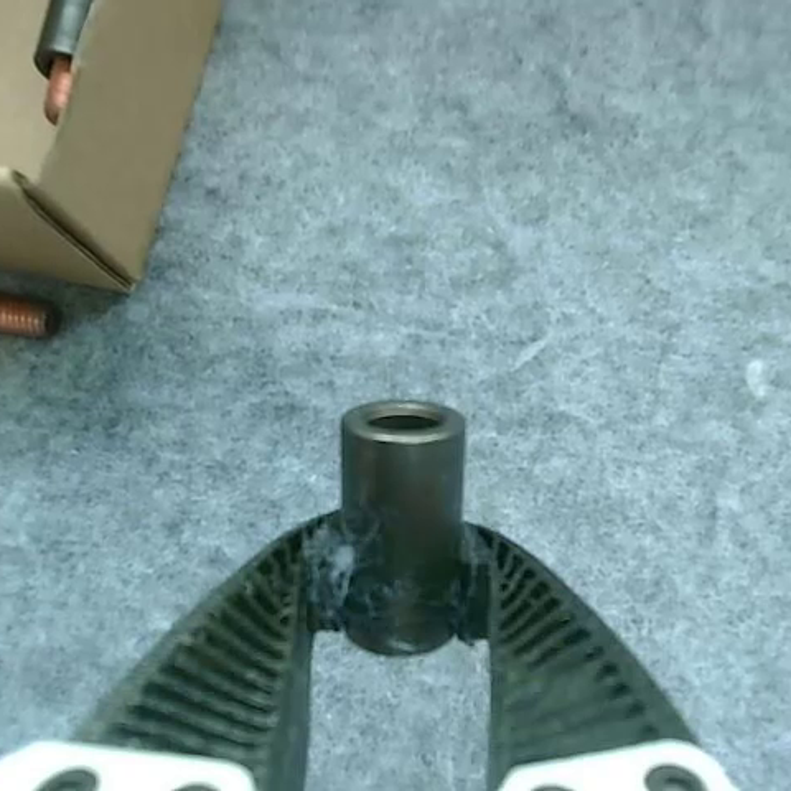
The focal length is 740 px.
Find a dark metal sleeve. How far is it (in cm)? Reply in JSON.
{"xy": [401, 445], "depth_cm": 10.0}
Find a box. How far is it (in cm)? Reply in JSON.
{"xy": [2, 188], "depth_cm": 13.8}
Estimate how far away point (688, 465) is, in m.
0.17
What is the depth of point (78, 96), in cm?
14.6
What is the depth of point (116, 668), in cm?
16.5
